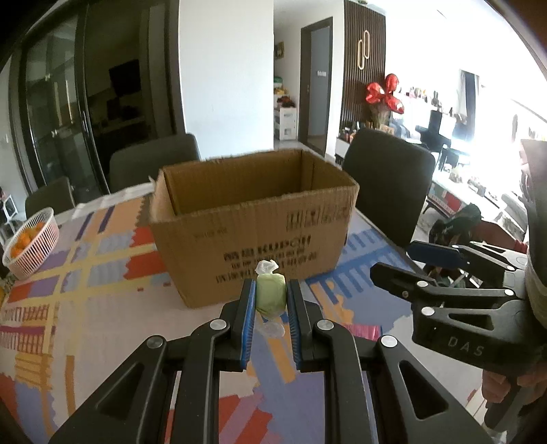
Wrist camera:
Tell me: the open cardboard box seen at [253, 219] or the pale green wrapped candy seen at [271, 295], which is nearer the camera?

The nearer one is the pale green wrapped candy.

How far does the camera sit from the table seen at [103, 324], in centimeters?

Somewhere near 22.5 centimeters.

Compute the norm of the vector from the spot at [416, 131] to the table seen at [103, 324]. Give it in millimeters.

About 4228 millimeters, straight-line.

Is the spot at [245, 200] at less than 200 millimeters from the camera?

No.

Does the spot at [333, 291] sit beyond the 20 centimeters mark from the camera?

Yes.

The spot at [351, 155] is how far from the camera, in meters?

Approximately 0.775 meters.

